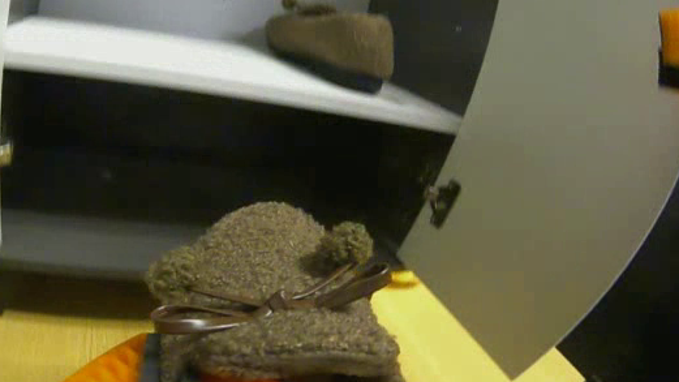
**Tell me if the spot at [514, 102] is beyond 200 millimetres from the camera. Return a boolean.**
True

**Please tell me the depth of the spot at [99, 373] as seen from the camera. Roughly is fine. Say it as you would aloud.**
Ninety-four millimetres

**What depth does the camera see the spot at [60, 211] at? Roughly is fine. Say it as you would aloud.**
Three hundred forty-four millimetres

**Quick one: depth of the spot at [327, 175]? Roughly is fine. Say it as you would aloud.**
Six hundred seventy-six millimetres

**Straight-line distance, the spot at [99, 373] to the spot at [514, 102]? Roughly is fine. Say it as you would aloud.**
Four hundred nineteen millimetres

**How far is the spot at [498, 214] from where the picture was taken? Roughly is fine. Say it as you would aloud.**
Four hundred six millimetres

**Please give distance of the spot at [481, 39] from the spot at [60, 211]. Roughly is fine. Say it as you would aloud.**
Five hundred seven millimetres

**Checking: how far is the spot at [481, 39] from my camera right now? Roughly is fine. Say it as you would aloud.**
Four hundred thirty-nine millimetres

